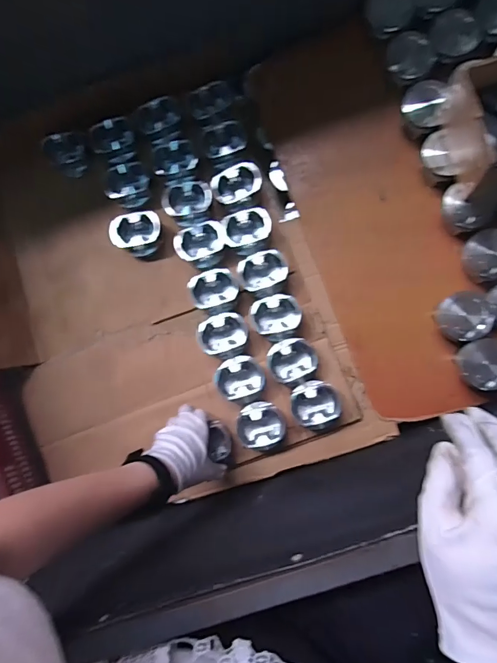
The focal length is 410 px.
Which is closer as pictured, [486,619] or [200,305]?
[486,619]

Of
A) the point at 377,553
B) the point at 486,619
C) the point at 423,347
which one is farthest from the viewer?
the point at 423,347

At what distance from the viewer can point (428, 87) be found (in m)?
0.623

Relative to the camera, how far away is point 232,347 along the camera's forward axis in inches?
26.15

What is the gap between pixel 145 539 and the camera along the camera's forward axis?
1.799ft

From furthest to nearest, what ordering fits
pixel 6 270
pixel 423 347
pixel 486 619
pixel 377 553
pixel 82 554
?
1. pixel 6 270
2. pixel 423 347
3. pixel 82 554
4. pixel 377 553
5. pixel 486 619

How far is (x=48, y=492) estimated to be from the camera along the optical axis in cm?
35.2

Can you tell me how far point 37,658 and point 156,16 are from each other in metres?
0.803

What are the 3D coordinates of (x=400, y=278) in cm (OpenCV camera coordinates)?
(26.4, -9.1, 70.3)

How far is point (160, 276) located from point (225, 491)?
1.235ft

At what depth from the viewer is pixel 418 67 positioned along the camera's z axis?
0.647 metres

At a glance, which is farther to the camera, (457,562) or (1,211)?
(1,211)

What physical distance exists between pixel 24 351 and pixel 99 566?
1.303ft

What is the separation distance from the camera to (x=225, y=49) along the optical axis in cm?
71.9

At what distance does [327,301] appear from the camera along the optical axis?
2.224 feet

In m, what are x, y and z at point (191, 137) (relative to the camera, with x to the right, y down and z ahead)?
(-0.100, -0.342, 0.739)

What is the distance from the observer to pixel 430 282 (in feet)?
2.223

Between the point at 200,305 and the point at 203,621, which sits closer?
the point at 203,621

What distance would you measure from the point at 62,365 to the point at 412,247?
25.10 inches

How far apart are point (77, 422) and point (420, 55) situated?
81.5 cm

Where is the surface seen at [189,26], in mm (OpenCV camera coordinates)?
(-95, -496, 687)

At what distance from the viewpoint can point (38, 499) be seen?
0.341m

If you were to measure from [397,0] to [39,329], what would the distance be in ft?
2.589
